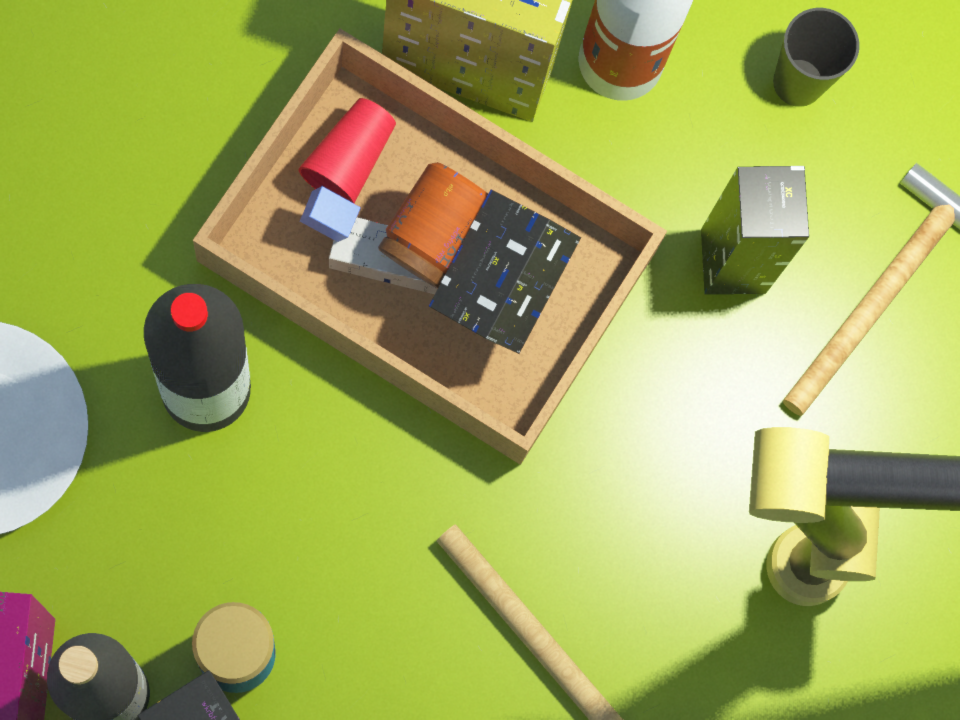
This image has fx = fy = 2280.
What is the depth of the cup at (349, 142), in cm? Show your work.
True size: about 10.0 cm
Edges: (326, 187), (371, 101)
Size in pixels = sqrt((371 - 326)^2 + (187 - 101)^2) = 97 px
Distance from the camera = focal length * true size / size in pixels = 2280 * 10.0 / 97 = 235.1 cm
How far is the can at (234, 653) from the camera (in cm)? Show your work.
True size: about 8.6 cm
Edges: (225, 603), (242, 691)
Size in pixels = sqrt((242 - 225)^2 + (691 - 603)^2) = 90 px
Distance from the camera = focal length * true size / size in pixels = 2280 * 8.6 / 90 = 217.9 cm
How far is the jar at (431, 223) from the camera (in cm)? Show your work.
True size: about 10.3 cm
Edges: (405, 268), (461, 175)
Size in pixels = sqrt((461 - 405)^2 + (268 - 175)^2) = 109 px
Distance from the camera = focal length * true size / size in pixels = 2280 * 10.3 / 109 = 215.4 cm
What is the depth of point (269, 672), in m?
2.156
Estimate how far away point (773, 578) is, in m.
2.207
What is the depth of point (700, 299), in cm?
228.8
